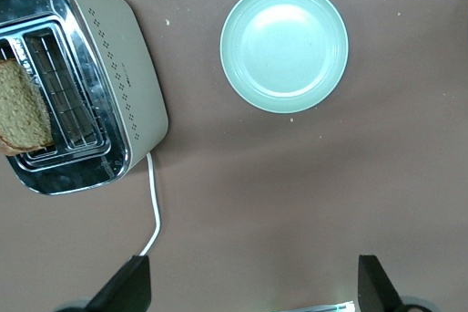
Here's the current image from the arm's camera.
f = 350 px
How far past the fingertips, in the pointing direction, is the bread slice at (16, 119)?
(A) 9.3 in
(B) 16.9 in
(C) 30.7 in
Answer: A
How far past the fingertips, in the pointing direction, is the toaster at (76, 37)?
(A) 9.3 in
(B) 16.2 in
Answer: A
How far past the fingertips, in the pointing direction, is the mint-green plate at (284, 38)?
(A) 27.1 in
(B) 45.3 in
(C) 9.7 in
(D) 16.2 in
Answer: D
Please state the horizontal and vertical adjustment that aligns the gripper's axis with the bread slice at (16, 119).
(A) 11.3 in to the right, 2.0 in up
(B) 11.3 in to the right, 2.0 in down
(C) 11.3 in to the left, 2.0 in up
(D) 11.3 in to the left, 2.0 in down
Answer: C
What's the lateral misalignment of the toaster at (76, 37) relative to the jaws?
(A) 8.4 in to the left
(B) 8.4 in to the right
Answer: A
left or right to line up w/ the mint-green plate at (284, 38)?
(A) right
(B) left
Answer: A
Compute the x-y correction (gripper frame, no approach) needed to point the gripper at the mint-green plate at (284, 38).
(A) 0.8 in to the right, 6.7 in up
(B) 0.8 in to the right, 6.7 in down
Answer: A
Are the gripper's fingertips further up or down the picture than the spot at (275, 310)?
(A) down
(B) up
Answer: B
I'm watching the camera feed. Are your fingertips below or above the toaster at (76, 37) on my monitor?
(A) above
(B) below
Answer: B
